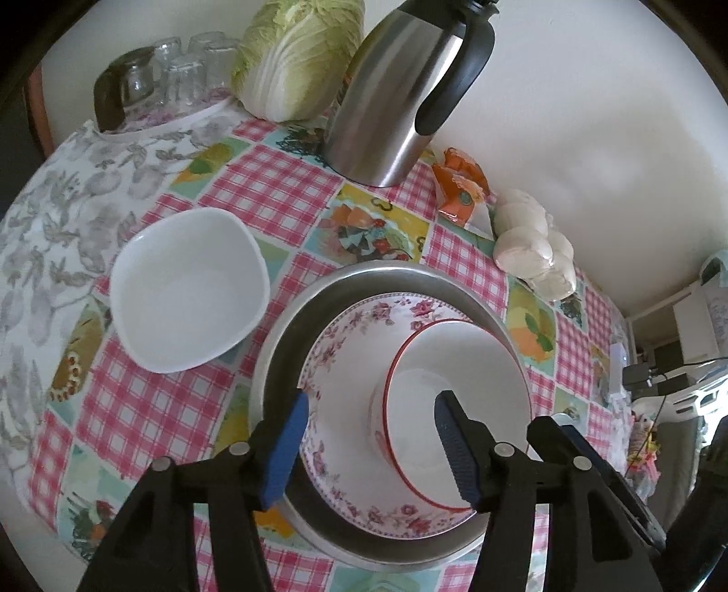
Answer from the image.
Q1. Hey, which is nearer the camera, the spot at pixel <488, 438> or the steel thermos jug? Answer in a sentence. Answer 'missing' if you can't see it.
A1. Between the spot at pixel <488, 438> and the steel thermos jug, the one closer to the camera is the spot at pixel <488, 438>.

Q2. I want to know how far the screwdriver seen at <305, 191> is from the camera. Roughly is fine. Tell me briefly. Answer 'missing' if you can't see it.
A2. missing

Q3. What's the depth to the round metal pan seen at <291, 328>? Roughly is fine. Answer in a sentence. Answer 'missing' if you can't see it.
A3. From the lens, the round metal pan seen at <291, 328> is about 17 cm away.

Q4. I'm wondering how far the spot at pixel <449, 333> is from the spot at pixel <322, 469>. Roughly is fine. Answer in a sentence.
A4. As the crow flies, the spot at pixel <322, 469> to the spot at pixel <449, 333> is 12 cm.

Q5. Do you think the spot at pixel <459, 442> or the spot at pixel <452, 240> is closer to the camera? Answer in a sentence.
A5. Comparing how far the spot at pixel <459, 442> and the spot at pixel <452, 240> are from the camera, the nearer is the spot at pixel <459, 442>.

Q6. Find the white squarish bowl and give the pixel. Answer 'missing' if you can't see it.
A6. <187, 287>

